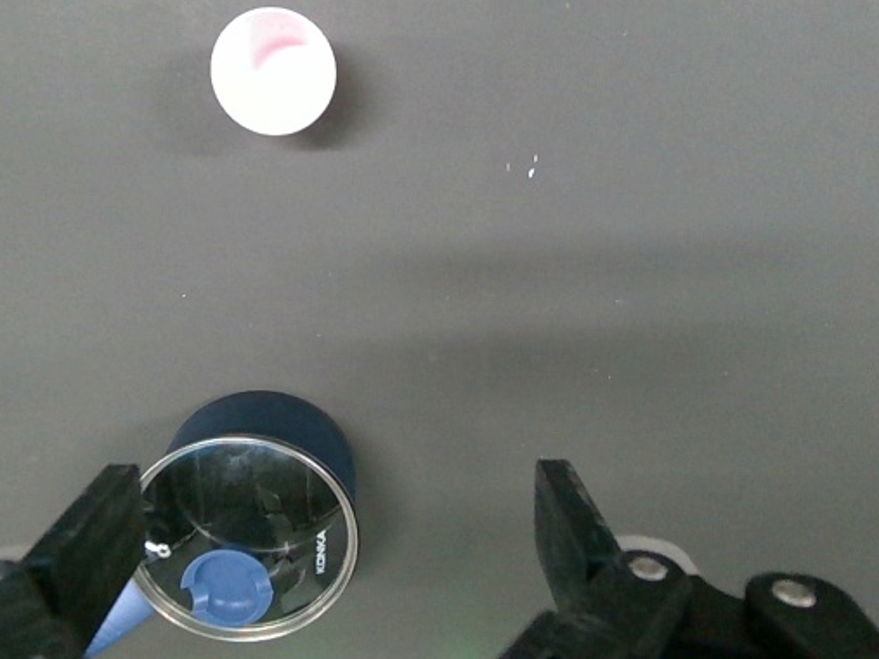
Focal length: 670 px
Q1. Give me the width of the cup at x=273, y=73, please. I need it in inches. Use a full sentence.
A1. To fit around the cup at x=273, y=73, the fingers should spread 3.0 inches.

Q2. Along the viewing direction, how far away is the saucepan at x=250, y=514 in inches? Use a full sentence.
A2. The depth of the saucepan at x=250, y=514 is 19.8 inches.

